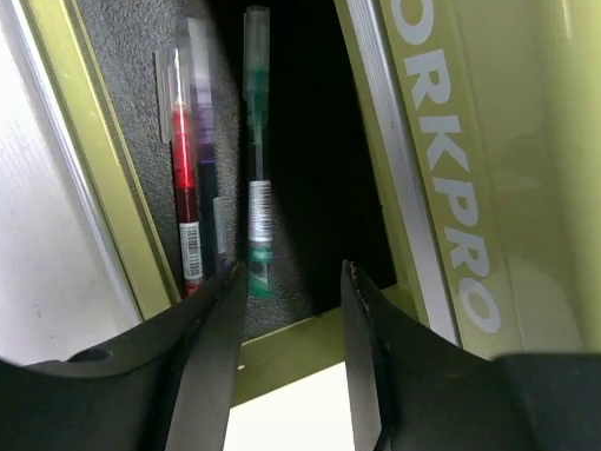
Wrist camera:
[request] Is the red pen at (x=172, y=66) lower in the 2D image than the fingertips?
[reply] No.
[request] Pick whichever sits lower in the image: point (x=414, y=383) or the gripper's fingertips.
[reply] Point (x=414, y=383) is lower in the image.
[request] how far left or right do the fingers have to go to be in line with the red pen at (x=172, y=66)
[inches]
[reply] That's 2.6 in to the left.
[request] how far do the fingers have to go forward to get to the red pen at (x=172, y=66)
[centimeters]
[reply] Something like 13.1 cm.
